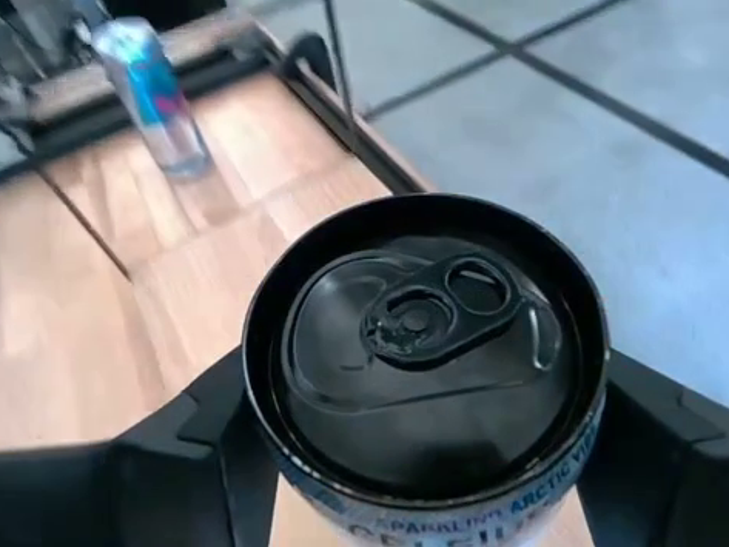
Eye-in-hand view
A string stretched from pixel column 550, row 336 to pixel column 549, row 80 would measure 1.98 m.
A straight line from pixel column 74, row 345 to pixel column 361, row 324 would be 0.38 m long.
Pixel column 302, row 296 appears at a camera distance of 0.09 m.
